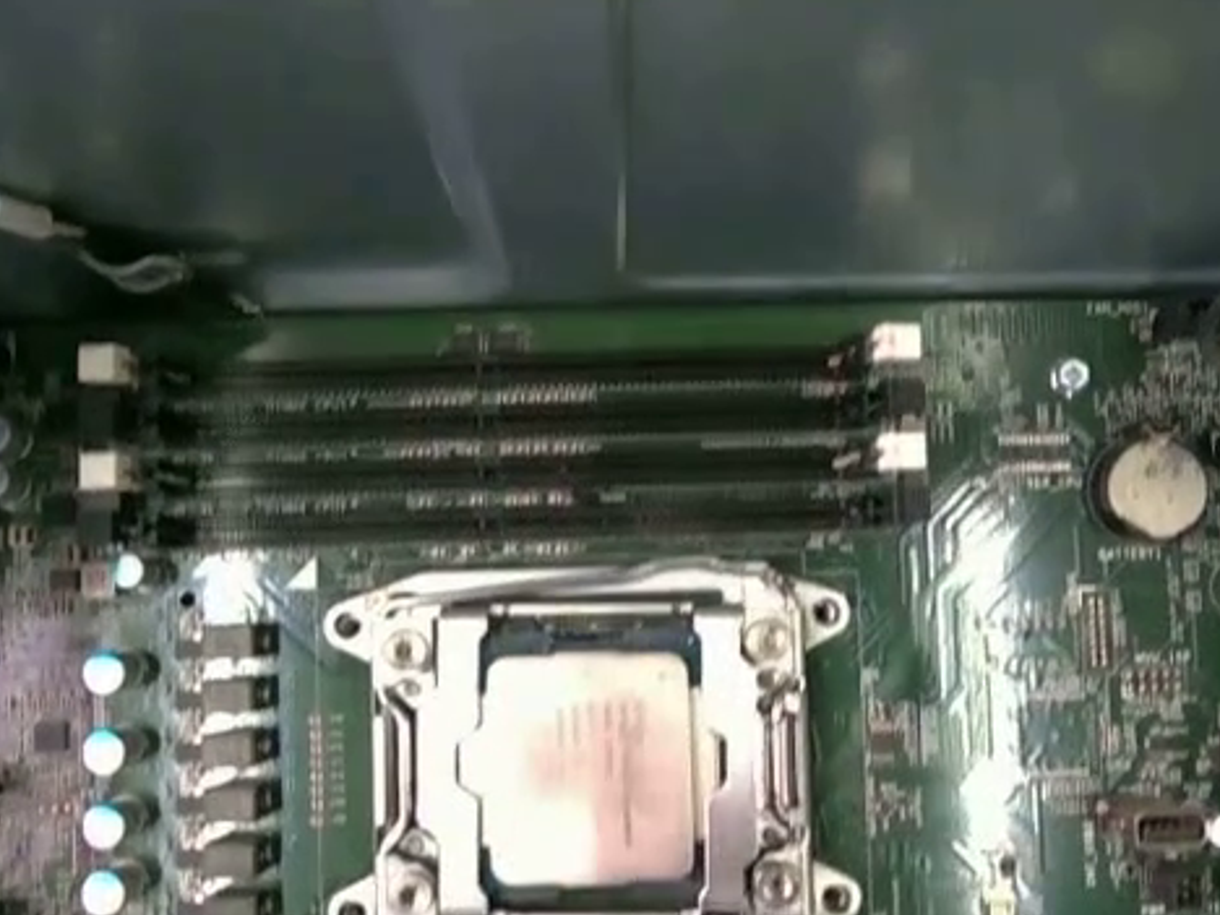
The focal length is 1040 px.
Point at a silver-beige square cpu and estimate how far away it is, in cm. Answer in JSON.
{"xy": [590, 765], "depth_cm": 19.4}
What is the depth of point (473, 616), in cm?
19.8
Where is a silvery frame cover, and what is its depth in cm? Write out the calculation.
Pixel: (775, 770)
Opposite edges: (376, 770), (805, 754)
Apparent size = √((805 - 376)² + (770 - 754)²) = 429 px
Physical size ≈ 8.2 cm
Depth = focal length · physical size / apparent size = 1040 · 8.2 / 429 = 19.9 cm
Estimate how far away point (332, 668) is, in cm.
20.2
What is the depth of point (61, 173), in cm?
15.2
